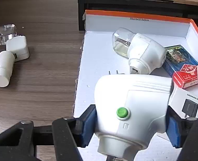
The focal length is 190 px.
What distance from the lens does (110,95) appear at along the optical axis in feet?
0.431

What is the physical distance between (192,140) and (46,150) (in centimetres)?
20.1

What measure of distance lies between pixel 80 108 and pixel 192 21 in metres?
0.285

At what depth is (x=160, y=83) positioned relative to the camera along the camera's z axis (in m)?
0.120

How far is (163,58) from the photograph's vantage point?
0.960 ft

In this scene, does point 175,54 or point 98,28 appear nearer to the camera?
point 175,54

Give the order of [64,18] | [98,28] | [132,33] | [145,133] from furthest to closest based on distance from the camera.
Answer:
[64,18]
[98,28]
[132,33]
[145,133]

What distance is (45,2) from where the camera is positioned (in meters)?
0.491

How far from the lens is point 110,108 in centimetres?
12.7

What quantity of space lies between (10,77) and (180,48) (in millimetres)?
305

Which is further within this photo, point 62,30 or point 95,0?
point 62,30

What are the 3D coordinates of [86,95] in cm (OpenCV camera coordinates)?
(-1.9, 2.2, 28.9)

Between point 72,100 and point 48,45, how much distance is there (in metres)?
0.143

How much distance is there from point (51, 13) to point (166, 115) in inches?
16.33

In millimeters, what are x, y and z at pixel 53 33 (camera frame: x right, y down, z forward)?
(-98, -96, 394)

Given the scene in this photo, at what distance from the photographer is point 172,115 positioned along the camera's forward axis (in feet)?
0.376

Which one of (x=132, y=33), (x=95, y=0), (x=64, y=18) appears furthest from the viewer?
(x=64, y=18)

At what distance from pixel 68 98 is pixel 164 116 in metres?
0.191

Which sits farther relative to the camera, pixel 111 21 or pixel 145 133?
pixel 111 21

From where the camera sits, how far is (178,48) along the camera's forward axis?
0.338m

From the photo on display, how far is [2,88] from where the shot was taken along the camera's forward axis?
295 mm

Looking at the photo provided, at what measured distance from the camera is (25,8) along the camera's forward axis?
47.1cm

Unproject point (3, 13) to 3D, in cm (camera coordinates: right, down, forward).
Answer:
(-26.5, -17.4, 46.1)
